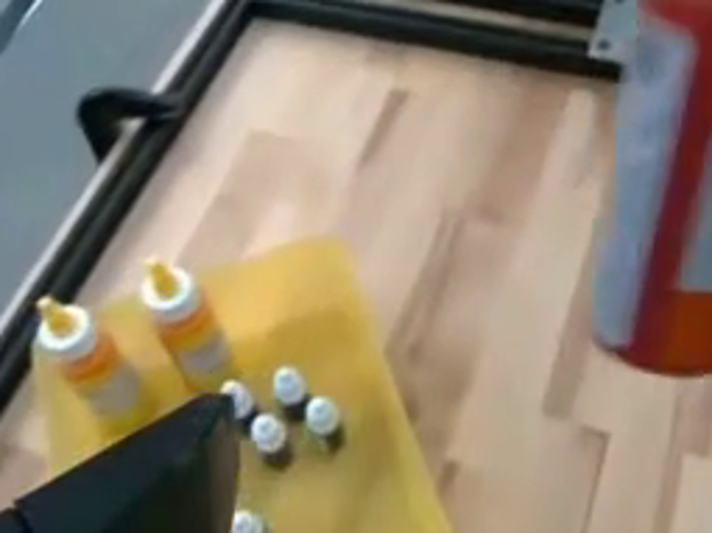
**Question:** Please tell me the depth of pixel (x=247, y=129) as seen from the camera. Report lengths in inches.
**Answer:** 27.2

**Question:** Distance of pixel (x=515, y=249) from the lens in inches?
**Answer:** 23.6

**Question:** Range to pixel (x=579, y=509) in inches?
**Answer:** 19.5

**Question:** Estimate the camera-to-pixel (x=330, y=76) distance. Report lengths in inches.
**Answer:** 28.1

